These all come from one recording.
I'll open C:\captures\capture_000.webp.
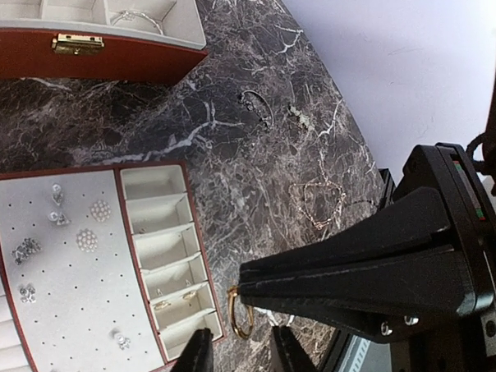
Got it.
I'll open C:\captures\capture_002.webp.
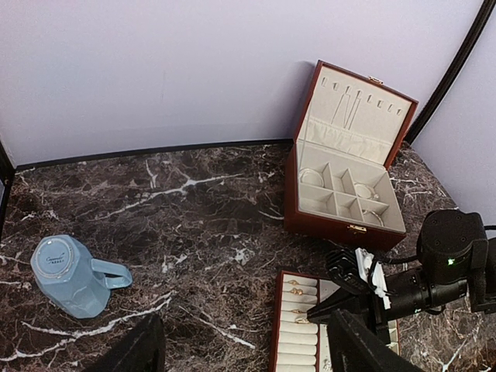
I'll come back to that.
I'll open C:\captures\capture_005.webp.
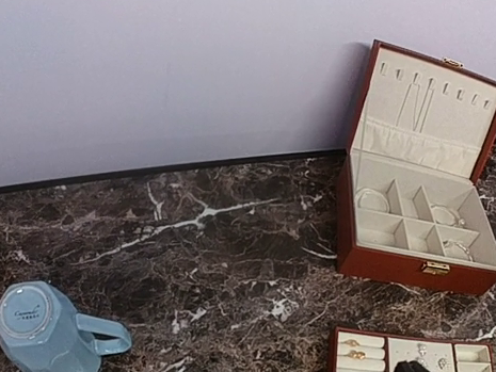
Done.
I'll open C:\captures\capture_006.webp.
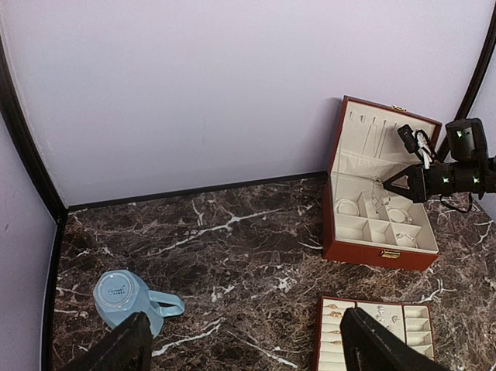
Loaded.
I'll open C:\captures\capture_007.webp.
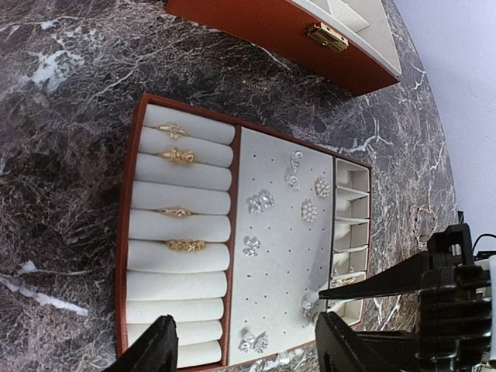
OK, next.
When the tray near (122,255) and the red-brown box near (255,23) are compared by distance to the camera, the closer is the tray.
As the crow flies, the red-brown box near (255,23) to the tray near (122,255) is 17.9 cm.
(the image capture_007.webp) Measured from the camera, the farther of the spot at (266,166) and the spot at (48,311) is the spot at (266,166).
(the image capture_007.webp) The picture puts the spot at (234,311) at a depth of 14.4 cm.
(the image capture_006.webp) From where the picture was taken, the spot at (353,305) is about 36.9 cm away.
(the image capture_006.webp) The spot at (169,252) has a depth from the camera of 45.0 cm.
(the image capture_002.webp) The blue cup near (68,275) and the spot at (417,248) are 36.2 cm apart.
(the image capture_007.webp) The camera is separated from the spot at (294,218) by 17.5 cm.
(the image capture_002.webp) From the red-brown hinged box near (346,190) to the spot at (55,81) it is 58.6 cm.
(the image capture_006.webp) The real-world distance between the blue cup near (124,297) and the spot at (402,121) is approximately 58.0 cm.
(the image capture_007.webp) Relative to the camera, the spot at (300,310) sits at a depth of 17.2 cm.
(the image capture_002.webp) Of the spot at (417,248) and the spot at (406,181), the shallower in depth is the spot at (417,248).
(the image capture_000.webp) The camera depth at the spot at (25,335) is 11.4 cm.
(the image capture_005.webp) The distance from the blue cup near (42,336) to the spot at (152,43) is 34.5 cm.
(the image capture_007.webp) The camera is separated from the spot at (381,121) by 30.8 cm.
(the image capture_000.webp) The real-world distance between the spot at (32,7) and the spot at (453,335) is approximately 35.6 cm.
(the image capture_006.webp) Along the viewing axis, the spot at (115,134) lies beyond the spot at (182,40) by 8.0 cm.
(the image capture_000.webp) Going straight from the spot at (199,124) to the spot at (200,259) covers 13.8 cm.
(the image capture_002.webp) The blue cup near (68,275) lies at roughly 22.1 cm from the camera.
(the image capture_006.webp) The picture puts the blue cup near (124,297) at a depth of 27.4 cm.
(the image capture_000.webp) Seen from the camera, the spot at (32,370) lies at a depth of 10.9 cm.
